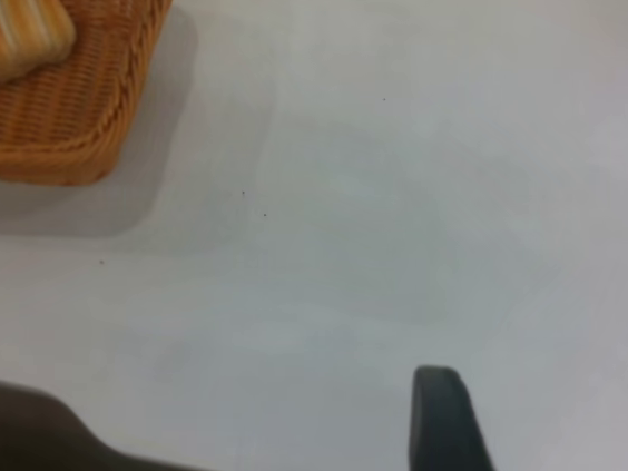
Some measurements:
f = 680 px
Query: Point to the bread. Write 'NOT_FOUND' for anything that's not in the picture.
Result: (x=2, y=35)
